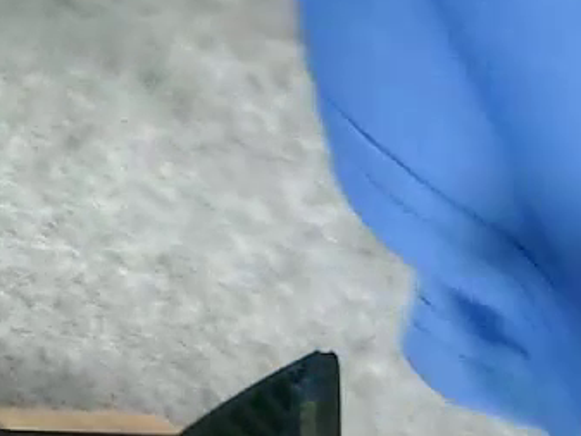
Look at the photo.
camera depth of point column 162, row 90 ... 6.7 in
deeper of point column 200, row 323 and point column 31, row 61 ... point column 200, row 323
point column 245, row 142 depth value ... 6.8 in
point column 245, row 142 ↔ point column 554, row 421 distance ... 4.2 in
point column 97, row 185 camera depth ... 7.4 in
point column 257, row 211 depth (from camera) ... 7.1 in
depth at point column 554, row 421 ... 7.6 in
